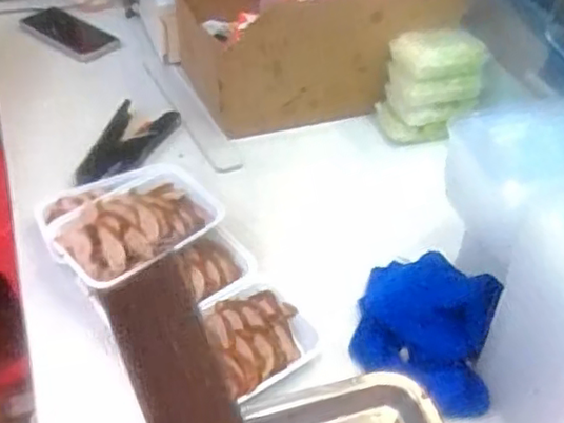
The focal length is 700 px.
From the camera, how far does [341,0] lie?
839 mm

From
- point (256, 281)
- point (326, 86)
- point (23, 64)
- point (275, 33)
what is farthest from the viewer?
point (23, 64)

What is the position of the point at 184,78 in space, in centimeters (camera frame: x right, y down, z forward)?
(-14.0, -19.2, 100.0)

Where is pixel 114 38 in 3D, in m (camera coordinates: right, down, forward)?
(-0.264, -0.272, 1.090)

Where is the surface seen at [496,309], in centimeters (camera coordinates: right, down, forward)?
(19.0, 8.7, 62.0)

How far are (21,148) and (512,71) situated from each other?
0.66 m

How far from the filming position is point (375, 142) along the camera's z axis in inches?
36.74

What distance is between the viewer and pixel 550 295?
0.54m

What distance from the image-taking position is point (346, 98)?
3.056ft

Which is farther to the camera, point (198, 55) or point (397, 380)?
point (198, 55)

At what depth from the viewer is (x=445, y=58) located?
83.3 centimetres

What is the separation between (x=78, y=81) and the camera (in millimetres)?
1036

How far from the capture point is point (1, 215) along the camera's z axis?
1.24m

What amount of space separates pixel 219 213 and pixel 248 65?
21.2 centimetres

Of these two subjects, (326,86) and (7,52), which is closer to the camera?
(326,86)

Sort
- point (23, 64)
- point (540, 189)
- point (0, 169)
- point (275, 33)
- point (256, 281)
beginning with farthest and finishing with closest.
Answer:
point (0, 169), point (23, 64), point (275, 33), point (256, 281), point (540, 189)

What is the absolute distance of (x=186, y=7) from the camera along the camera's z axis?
0.94m

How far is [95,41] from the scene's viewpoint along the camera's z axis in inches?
43.38

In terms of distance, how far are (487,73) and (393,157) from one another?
15.7cm

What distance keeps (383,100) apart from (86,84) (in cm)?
43.8

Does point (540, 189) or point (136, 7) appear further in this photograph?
point (136, 7)

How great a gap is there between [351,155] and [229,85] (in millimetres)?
185

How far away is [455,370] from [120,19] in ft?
2.60
